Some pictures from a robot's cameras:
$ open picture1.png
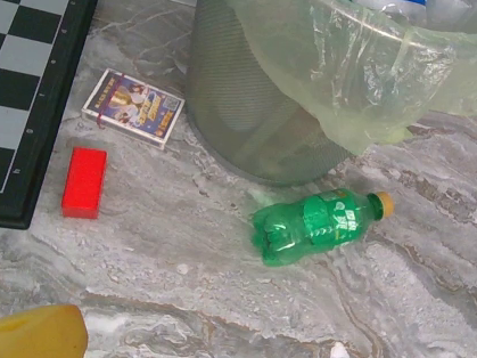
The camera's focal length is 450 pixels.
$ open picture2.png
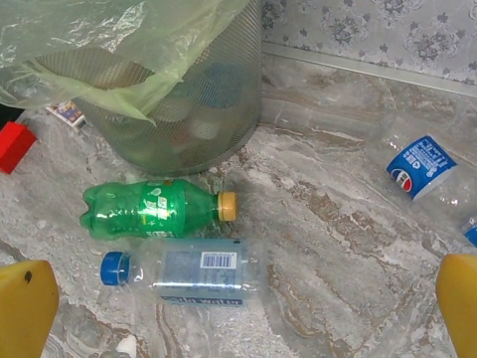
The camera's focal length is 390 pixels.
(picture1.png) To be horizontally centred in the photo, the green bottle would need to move left.
